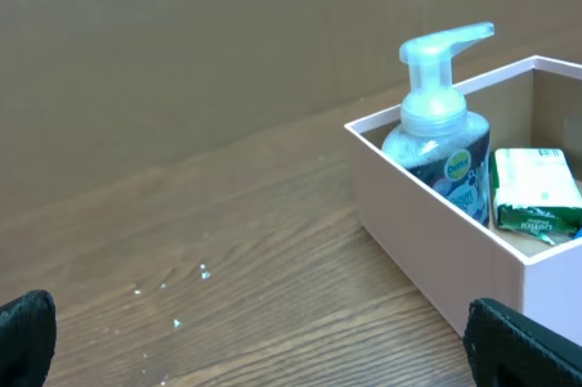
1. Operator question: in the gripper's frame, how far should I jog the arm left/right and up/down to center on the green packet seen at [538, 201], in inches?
Right 8.2 in, down 3.5 in.
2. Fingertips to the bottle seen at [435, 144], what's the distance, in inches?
9.0 in.
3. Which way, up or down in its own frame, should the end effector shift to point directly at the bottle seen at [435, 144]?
Down.
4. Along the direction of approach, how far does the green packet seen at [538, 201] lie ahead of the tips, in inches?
7.8 in.
